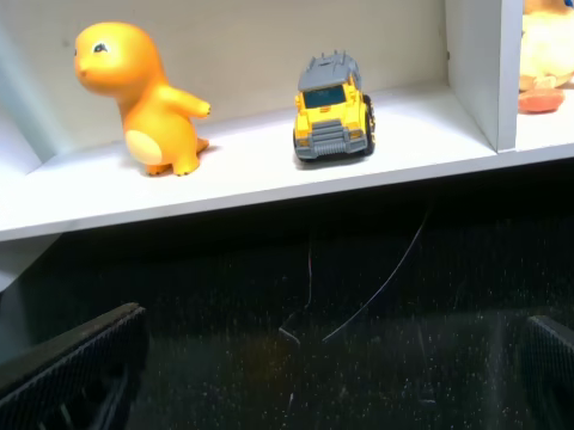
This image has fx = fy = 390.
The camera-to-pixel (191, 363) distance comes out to 30.1 centimeters.
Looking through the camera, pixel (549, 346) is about 8.1 centimeters away.
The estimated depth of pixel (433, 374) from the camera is 23.9 centimeters.
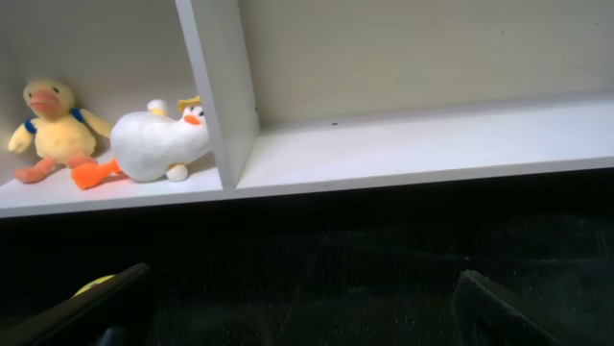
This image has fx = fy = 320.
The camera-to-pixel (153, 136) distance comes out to 31.8 centimeters.
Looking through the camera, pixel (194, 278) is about 33.8 centimeters away.
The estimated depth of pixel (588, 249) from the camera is 30.9 centimeters.
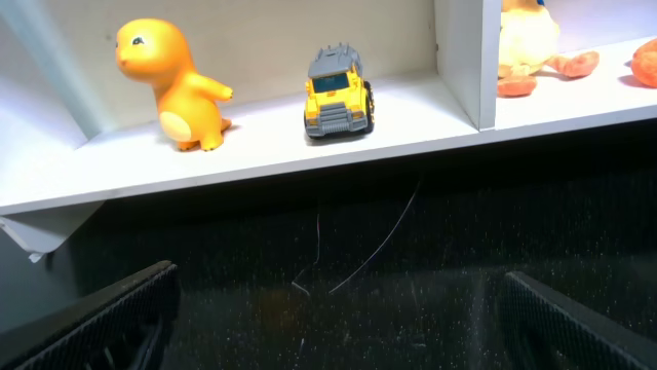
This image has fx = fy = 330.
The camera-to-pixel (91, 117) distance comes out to 52.5 centimeters.
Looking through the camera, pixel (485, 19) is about 23.0 centimeters away.
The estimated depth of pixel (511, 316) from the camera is 9.1 centimeters.
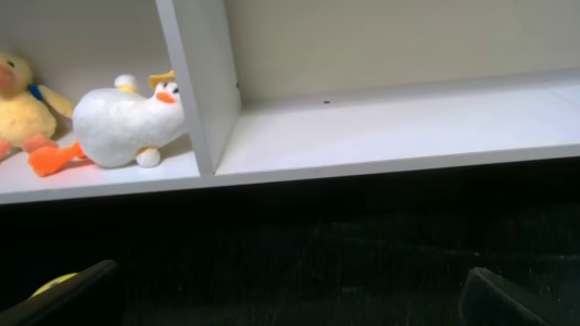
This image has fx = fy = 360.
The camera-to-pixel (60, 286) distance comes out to 7.9 centimeters.
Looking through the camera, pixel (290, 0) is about 41.2 centimeters away.
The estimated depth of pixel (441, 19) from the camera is 41.7 centimeters.
